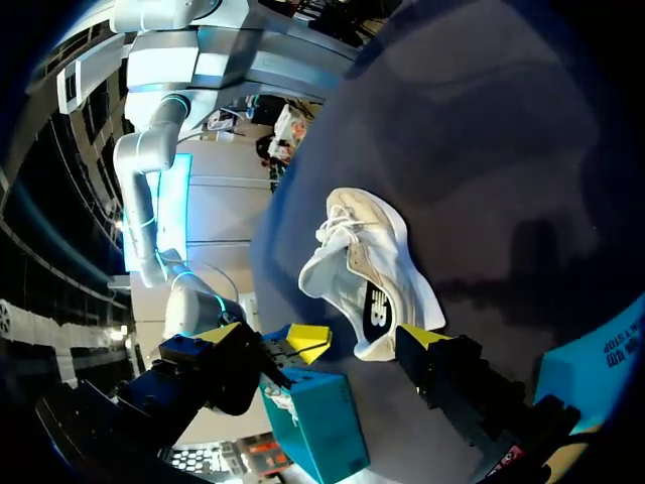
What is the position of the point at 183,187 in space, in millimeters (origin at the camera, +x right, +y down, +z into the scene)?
(-1203, -529, 1547)

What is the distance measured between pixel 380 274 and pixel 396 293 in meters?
0.029

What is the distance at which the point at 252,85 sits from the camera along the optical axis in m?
0.622

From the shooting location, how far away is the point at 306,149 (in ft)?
1.836

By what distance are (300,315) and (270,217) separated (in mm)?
404

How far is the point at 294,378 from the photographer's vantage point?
0.498 meters

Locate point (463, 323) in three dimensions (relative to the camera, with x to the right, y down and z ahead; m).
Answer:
(0.183, 0.098, 0.217)

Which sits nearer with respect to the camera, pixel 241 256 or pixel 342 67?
pixel 342 67

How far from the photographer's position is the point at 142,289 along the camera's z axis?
158.8 cm

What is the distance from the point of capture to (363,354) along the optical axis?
0.211 metres

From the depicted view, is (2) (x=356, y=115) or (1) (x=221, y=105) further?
(1) (x=221, y=105)

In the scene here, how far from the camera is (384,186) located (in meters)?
0.333

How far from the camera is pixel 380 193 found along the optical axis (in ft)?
1.120

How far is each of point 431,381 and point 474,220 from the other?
0.222m

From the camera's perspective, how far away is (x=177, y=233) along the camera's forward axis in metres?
1.566

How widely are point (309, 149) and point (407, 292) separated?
1.530 ft

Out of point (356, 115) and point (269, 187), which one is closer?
point (356, 115)
